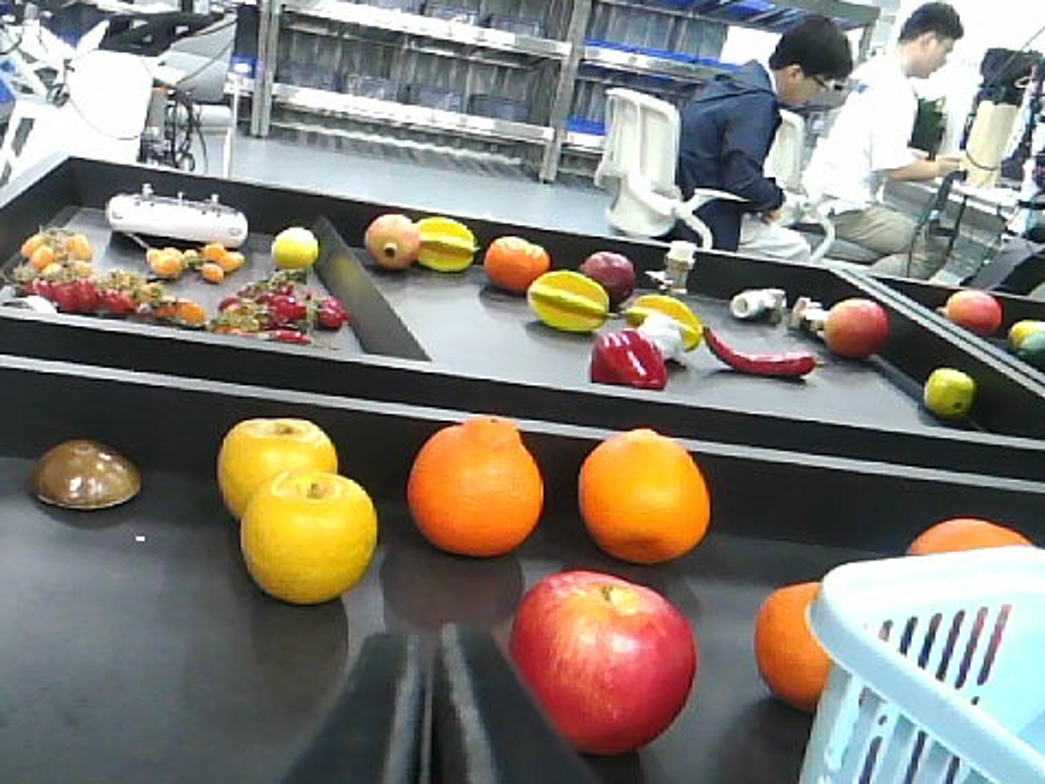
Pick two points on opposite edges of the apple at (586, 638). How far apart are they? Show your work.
Real size ≈ 9.6 cm
Edge pixels: (534, 586), (669, 721)
Size in pixels = √((669 - 534)² + (721 - 586)²) = 191 px
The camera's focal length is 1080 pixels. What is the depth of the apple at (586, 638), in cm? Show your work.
Distance from the camera = focal length × real size / size in pixels = 1080 × 9.6 / 191 = 54.3 cm
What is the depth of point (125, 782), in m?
0.492
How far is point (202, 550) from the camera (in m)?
0.705
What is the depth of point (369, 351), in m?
1.151
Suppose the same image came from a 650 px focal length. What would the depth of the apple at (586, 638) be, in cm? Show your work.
Distance from the camera = focal length × real size / size in pixels = 650 × 9.6 / 191 = 32.7 cm
